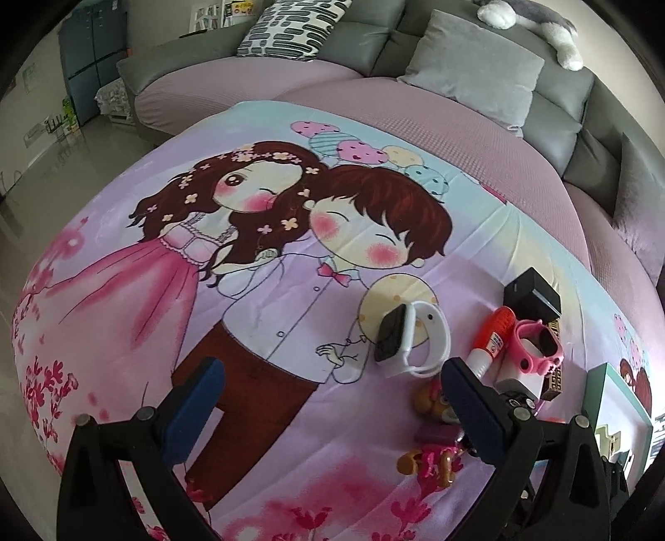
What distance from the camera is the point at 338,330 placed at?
0.175 metres

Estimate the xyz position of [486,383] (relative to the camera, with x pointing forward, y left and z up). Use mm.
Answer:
(165, -123, -77)

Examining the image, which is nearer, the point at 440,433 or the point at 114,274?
the point at 440,433

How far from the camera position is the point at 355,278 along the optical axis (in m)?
0.197

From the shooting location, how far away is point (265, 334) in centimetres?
16.6

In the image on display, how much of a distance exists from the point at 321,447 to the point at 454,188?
310 millimetres

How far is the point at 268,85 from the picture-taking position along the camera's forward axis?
1.583 feet

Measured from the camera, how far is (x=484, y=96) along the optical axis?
0.477 m

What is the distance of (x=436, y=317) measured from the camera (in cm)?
17.6

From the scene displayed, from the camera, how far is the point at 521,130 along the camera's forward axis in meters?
0.499

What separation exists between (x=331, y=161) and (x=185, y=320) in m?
0.223

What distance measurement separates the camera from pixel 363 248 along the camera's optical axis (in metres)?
0.210

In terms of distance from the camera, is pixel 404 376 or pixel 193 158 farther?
pixel 193 158

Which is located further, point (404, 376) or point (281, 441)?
point (404, 376)

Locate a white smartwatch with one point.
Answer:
[412, 337]

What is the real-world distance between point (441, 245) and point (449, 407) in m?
0.148

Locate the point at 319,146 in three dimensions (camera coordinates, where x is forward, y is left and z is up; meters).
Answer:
(0.280, 0.014, 0.172)

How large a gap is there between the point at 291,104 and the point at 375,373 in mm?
449
